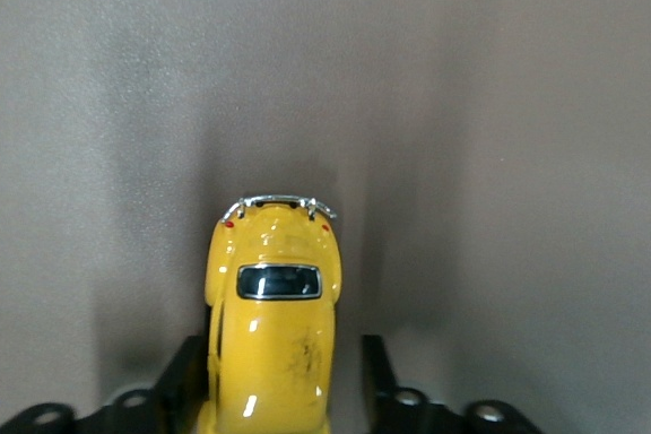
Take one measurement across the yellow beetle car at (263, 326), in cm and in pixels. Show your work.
Real span ≈ 3.9 cm
Edge pixels: (211, 324), (334, 331)
Apparent span = sqrt((334 - 211)^2 + (331 - 324)^2) = 123 px
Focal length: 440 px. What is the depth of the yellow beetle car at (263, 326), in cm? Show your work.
Depth = focal length * real span / apparent span = 440 * 3.9 / 123 = 14.0 cm
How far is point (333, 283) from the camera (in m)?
0.14
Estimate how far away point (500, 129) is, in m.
0.17
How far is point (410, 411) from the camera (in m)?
0.11
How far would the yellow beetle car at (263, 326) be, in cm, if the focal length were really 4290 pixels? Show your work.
Depth = focal length * real span / apparent span = 4290 * 3.9 / 123 = 136.0 cm
